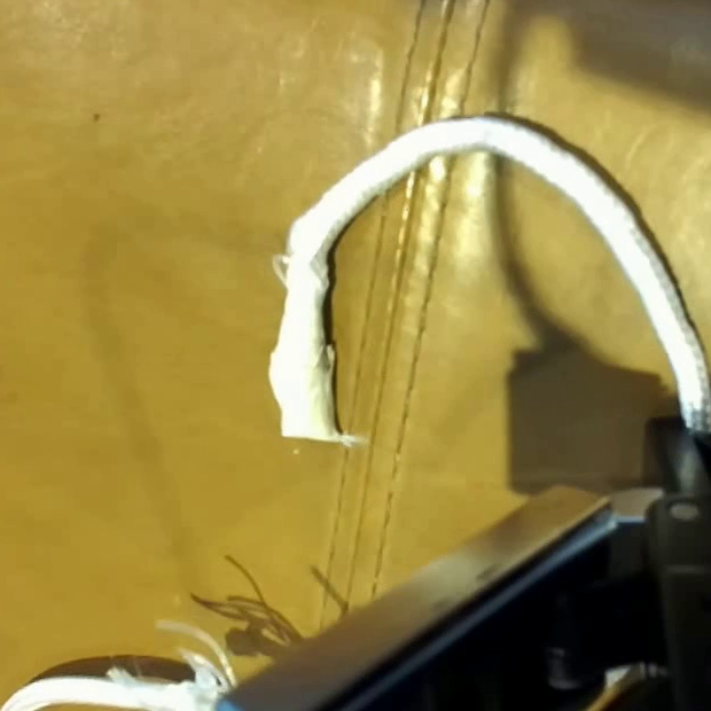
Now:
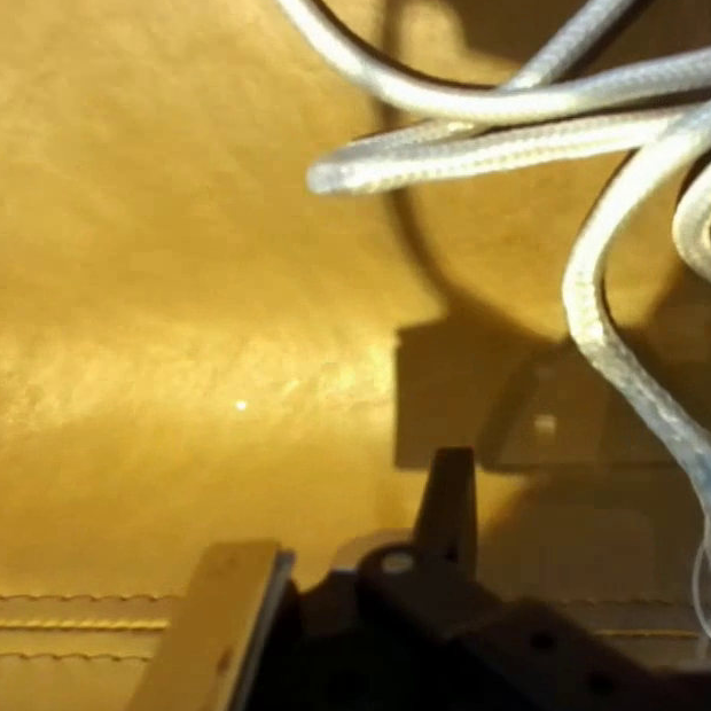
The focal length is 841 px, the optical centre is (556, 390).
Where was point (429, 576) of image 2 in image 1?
on the gripper
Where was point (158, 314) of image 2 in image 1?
out of view
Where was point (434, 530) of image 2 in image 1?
on the gripper
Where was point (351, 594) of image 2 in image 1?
on the gripper
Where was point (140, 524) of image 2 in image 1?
out of view
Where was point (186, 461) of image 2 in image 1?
out of view
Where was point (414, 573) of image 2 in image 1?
on the gripper
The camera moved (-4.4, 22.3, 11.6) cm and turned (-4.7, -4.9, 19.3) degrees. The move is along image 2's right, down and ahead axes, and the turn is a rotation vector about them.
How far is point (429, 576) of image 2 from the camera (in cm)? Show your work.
In image 1: it moves with the camera, so can't triangulate
Depth ≈ 11.1 cm
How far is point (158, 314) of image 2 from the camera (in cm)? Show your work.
In image 1: out of view, so can't triangulate
Depth ≈ 18.3 cm
